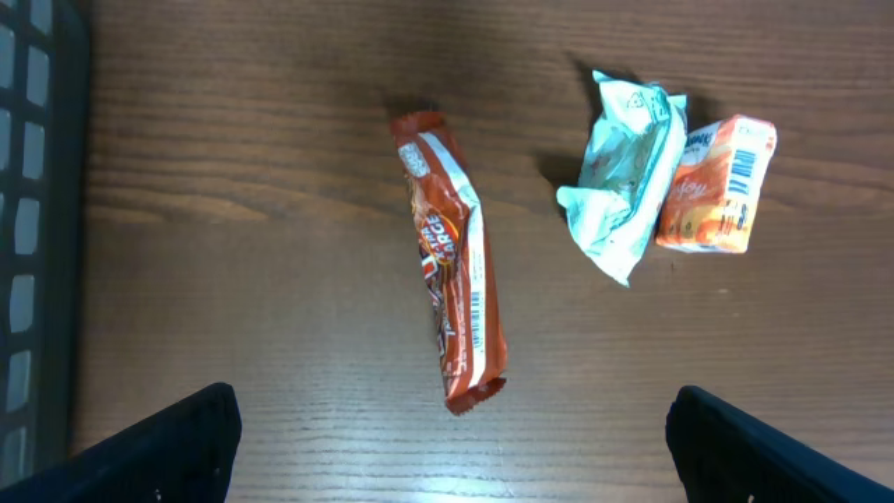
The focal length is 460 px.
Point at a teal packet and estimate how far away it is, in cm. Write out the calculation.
Position in the image: (637, 139)
Edges: (592, 261), (646, 84)
Size in the image = sqrt((646 - 592)^2 + (261 - 84)^2) = 185 px
Real size ≈ 10.4 cm
Distance from the camera = focal length * real size / size in the image = 460 * 10.4 / 185 = 25.9 cm
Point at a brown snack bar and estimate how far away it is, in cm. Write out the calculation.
Position in the image: (449, 218)
Edges: (425, 112), (482, 399)
Size in the image = sqrt((482 - 425)^2 + (399 - 112)^2) = 293 px
Real size ≈ 16.6 cm
Distance from the camera = focal length * real size / size in the image = 460 * 16.6 / 293 = 26.1 cm
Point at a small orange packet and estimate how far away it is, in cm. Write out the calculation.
Position in the image: (706, 222)
Edges: (698, 251), (736, 115)
Size in the image = sqrt((736 - 698)^2 + (251 - 115)^2) = 141 px
Real size ≈ 7.7 cm
Distance from the camera = focal length * real size / size in the image = 460 * 7.7 / 141 = 25.1 cm
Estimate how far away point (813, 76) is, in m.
0.31
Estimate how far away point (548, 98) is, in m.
0.29
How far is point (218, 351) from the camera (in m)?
0.27
